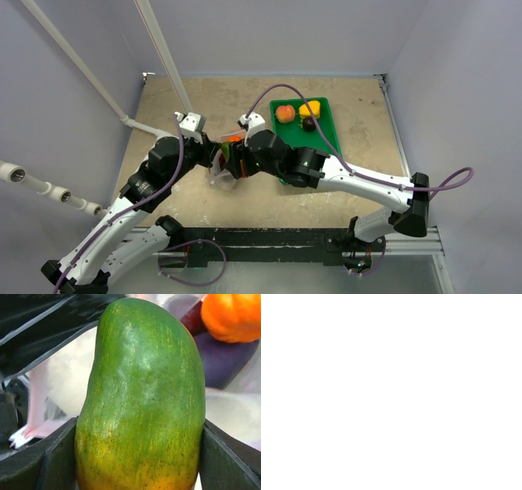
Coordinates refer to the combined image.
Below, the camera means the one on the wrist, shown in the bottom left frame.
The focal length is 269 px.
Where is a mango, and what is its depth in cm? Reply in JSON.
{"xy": [141, 386], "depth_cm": 10.8}
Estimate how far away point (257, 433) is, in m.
0.347
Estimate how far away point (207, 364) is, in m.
0.300
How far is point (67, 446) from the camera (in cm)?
11.4
